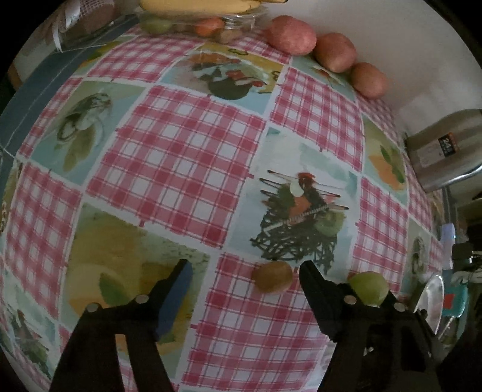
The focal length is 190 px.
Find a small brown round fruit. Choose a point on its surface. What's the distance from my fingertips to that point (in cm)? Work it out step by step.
Where the fingertips would meet: pixel (243, 260), depth ≈ 13.1 cm
Small brown round fruit: pixel (272, 276), depth ≈ 11.3 cm
Forward = object depth − fingertip depth = 11.3 − 13.1 = -1.8 cm
Right of the fingertips ≈ 1.8 cm
Down from the fingertips ≈ 0.7 cm
Distance = √(forward² + right² + down²) = √((-1.8)² + 1.8² + 0.7²) = 2.6 cm
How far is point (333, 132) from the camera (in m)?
0.175
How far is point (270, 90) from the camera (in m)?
0.165
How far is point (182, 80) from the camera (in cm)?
14.3
